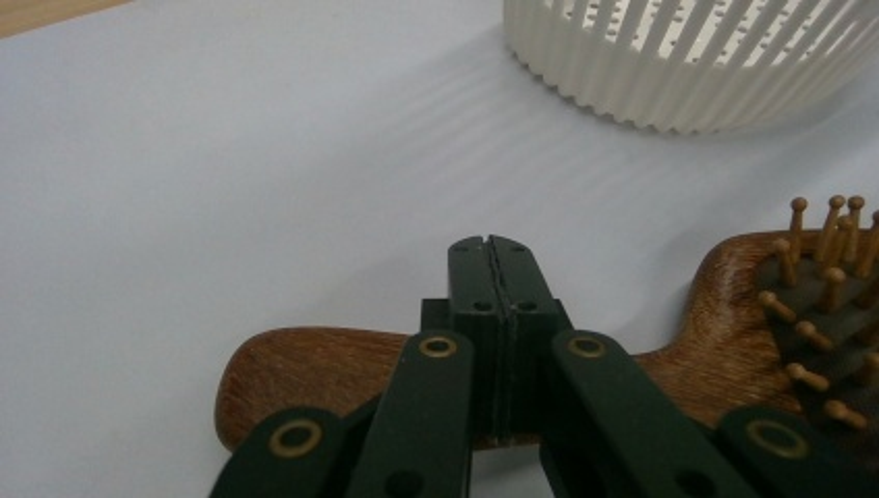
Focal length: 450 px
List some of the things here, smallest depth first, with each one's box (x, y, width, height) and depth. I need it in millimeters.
- brown wooden hairbrush: [216, 201, 663, 268], 101 mm
- white plastic basket: [504, 0, 375, 133], 134 mm

